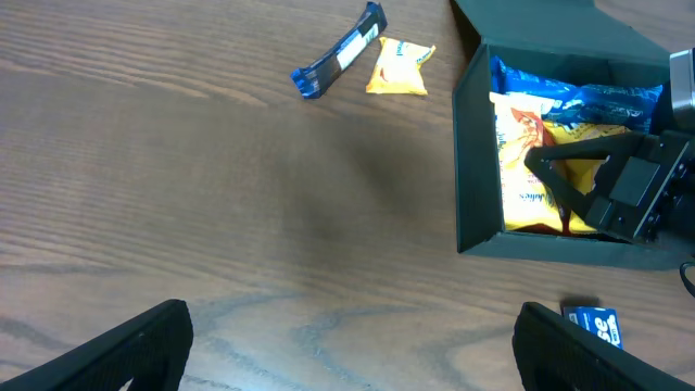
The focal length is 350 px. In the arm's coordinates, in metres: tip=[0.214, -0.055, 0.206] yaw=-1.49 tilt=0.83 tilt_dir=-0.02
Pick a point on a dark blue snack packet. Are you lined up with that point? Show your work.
Dark blue snack packet: at (315, 77)
Where the gripper would land if it went straight down: (321, 327)
Gap right in the image ≈ -0.015 m
Gap up in the image ≈ 0.236 m
Image right, in the arm's axes = (cos(yaw), sin(yaw)) = (cos(-1.49), sin(-1.49)) = (0.081, -0.997)
Image up, in the arm's axes = (-sin(yaw), cos(yaw)) = (0.997, 0.081)
Move = gap right × image right + gap up × image up = -0.015 × (0.081, -0.997) + 0.236 × (0.997, 0.081) = (0.234, 0.034) m
Target = tip + move = (0.214, -0.055) + (0.234, 0.034) = (0.448, -0.021) m
Length of the move = √(0.234² + 0.034²) = 0.236 m
Lined up (within 0.02 m)? 0.236 ≥ 0.02, so no
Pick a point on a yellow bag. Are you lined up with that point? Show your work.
Yellow bag: at (529, 206)
Where the gripper would land if it went straight down: (321, 327)
Gap right in the image ≈ 0.159 m
Gap up in the image ≈ 0.090 m
Image right, in the arm's axes = (cos(yaw), sin(yaw)) = (cos(-1.49), sin(-1.49)) = (0.081, -0.997)
Image up, in the arm's axes = (-sin(yaw), cos(yaw)) = (0.997, 0.081)
Move = gap right × image right + gap up × image up = 0.159 × (0.081, -0.997) + 0.090 × (0.997, 0.081) = (0.103, -0.151) m
Target = tip + move = (0.214, -0.055) + (0.103, -0.151) = (0.317, -0.206) m
Length of the move = √(0.103² + (-0.151)²) = 0.183 m
Lined up (within 0.02 m)? 0.183 ≥ 0.02, so no
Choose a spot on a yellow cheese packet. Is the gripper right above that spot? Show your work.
Yellow cheese packet: at (396, 79)
Where the gripper would land if it went straight down: (321, 327)
Gap right in the image ≈ 0.069 m
Gap up in the image ≈ 0.241 m
Image right, in the arm's axes = (cos(yaw), sin(yaw)) = (cos(-1.49), sin(-1.49)) = (0.081, -0.997)
Image up, in the arm's axes = (-sin(yaw), cos(yaw)) = (0.997, 0.081)
Move = gap right × image right + gap up × image up = 0.069 × (0.081, -0.997) + 0.241 × (0.997, 0.081) = (0.246, -0.049) m
Target = tip + move = (0.214, -0.055) + (0.246, -0.049) = (0.460, -0.104) m
Length of the move = √(0.246² + (-0.049)²) = 0.251 m
Lined up (within 0.02 m)? 0.251 ≥ 0.02, so no
